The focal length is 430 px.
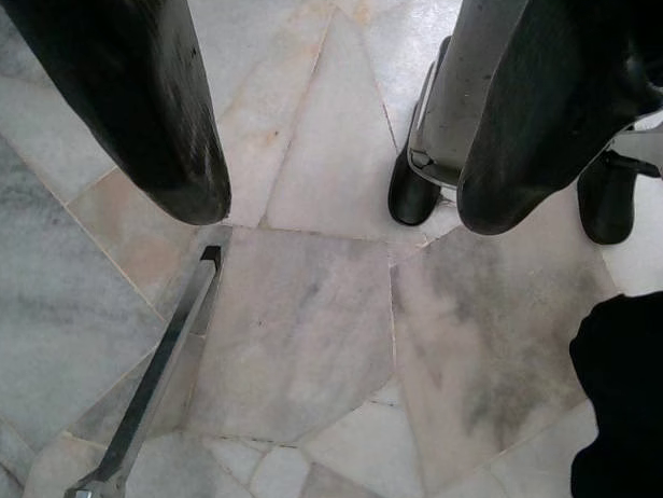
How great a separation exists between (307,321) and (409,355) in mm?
157

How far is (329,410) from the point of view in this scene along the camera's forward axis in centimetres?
62.0

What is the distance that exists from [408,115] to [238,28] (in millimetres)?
294

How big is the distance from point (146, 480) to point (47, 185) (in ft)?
1.54

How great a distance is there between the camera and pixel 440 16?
0.65m

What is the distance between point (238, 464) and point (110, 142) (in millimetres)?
649

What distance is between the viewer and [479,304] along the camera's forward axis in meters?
0.62

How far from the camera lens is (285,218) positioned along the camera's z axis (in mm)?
640

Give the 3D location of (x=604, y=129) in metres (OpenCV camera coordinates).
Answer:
(0.044, -0.019, 0.069)

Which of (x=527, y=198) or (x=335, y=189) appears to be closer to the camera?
(x=527, y=198)

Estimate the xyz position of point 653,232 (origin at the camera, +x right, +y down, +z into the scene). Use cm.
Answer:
(47.0, -2.4, 61.5)

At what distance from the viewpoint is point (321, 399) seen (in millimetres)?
622

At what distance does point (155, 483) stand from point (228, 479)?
0.11m

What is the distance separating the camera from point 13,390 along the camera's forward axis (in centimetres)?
64.6

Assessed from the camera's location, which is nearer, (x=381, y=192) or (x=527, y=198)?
(x=527, y=198)

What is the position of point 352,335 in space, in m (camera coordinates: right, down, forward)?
(0.031, 0.127, 0.625)

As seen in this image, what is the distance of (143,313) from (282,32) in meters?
0.47

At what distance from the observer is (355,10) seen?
0.66 m

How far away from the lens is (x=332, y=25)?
0.66 m

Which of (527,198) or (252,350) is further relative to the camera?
(252,350)

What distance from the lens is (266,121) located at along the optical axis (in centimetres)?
65.1
